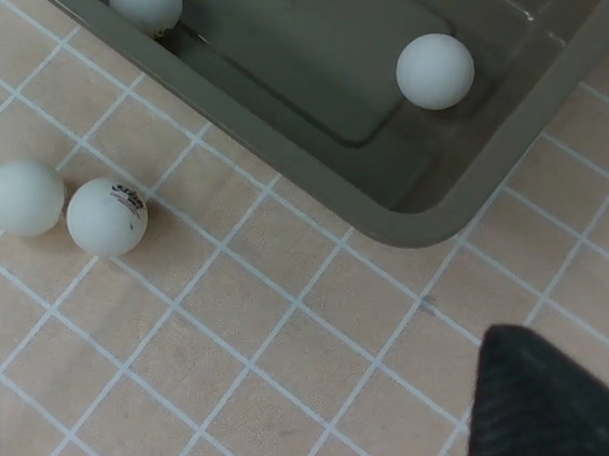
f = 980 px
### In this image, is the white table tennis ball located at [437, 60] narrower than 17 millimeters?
No.

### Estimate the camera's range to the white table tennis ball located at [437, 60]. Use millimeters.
513

